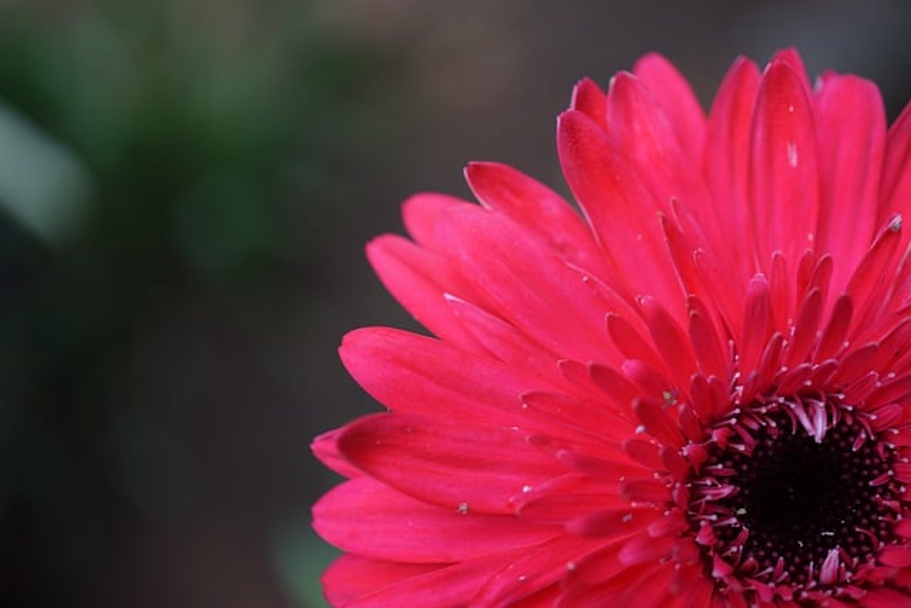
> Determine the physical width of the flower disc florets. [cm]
~2.1 centimeters.
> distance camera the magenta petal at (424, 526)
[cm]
~14.6 centimeters.
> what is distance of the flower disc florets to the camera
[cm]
~15.2 centimeters.
